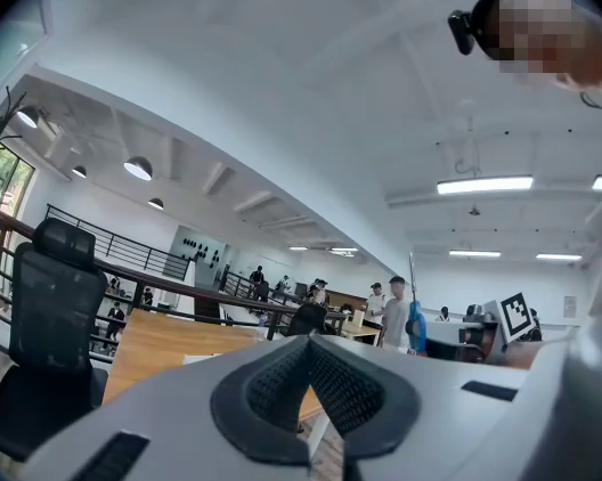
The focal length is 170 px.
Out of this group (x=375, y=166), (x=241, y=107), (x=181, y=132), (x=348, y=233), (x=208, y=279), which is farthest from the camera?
(x=208, y=279)

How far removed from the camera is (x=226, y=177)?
4885 millimetres

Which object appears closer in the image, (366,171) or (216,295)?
(216,295)

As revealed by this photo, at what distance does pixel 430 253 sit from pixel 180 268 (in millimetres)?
9021

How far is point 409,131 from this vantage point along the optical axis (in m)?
2.066

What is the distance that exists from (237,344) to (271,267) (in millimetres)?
6039

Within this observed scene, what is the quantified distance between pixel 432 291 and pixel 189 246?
9.331 m

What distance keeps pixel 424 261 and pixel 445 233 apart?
1.600 m

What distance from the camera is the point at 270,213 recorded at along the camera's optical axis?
6.368 meters

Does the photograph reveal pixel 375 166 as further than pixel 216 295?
Yes

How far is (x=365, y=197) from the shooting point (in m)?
2.995

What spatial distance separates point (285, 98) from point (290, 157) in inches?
34.31

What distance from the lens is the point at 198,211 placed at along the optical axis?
604.1cm

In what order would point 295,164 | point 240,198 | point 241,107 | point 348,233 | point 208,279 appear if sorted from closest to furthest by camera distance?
point 241,107
point 295,164
point 348,233
point 240,198
point 208,279

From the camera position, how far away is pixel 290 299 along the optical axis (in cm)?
361.9

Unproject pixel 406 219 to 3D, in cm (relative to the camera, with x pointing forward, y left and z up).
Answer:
(395.0, -267.9, 57.8)

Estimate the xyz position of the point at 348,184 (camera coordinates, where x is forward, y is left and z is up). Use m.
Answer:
(2.646, -0.749, 0.915)

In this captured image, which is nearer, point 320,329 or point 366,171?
point 320,329

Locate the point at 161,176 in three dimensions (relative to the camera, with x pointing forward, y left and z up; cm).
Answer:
(498.8, 488.2, 233.3)

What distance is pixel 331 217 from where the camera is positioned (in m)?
2.272

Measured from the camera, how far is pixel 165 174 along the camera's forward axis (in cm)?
491.3

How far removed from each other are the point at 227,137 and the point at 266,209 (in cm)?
474.7

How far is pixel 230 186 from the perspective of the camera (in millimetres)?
5359
